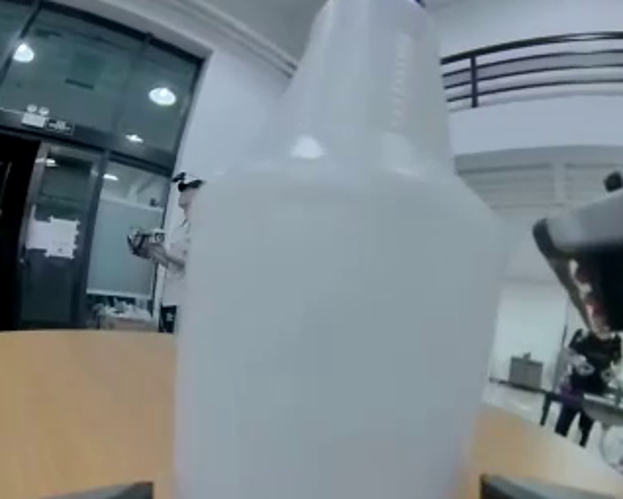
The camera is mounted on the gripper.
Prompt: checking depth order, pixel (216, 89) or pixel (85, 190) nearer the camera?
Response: Pixel (85, 190).

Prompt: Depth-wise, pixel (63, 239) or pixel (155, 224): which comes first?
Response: Pixel (63, 239).

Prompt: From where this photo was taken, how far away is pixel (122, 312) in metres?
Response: 2.80 m.

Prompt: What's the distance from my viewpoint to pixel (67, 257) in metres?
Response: 2.58 m.

